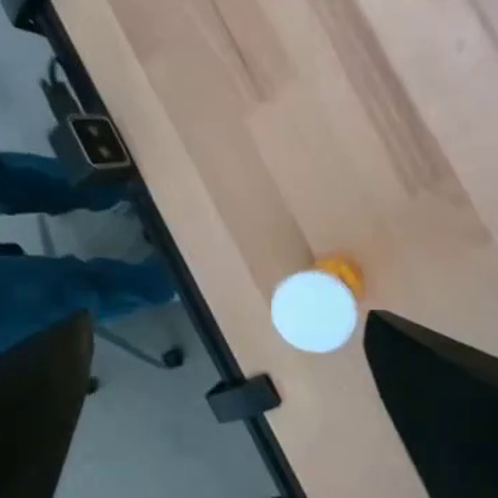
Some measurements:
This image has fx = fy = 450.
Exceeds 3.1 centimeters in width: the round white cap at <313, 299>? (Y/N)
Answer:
Y
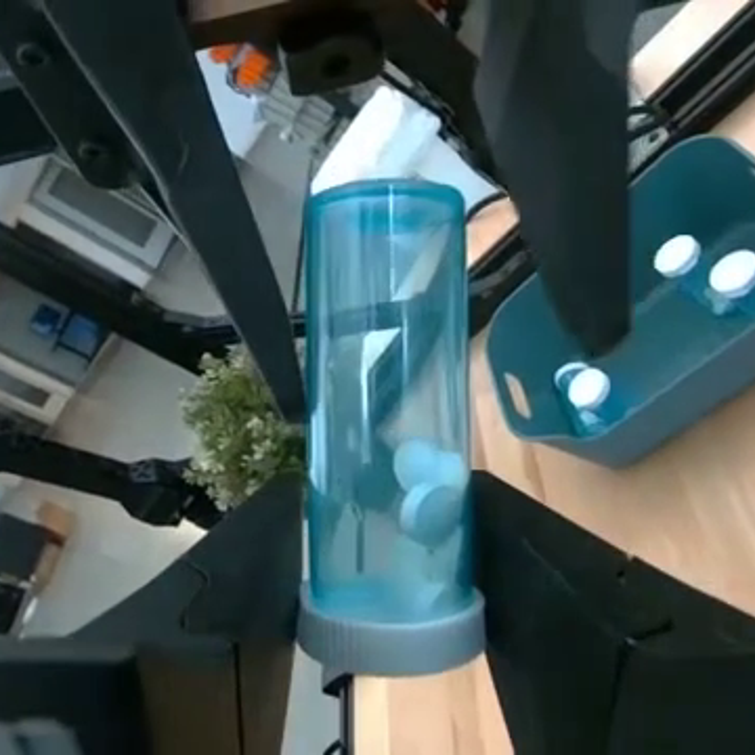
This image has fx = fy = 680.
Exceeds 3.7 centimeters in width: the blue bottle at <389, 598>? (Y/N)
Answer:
N
